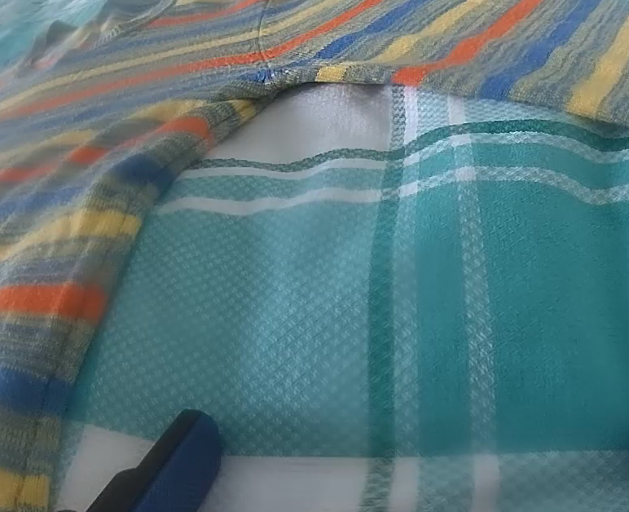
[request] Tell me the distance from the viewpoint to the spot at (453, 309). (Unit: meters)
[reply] 0.104 meters.
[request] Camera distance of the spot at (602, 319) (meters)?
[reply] 0.096 meters.
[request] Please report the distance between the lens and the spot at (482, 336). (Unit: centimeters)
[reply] 9.9 centimeters.
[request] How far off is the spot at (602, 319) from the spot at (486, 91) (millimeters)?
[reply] 95 millimeters.
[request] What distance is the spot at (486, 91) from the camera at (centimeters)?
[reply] 15.9 centimeters.
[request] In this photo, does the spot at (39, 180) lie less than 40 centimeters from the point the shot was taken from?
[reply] Yep.
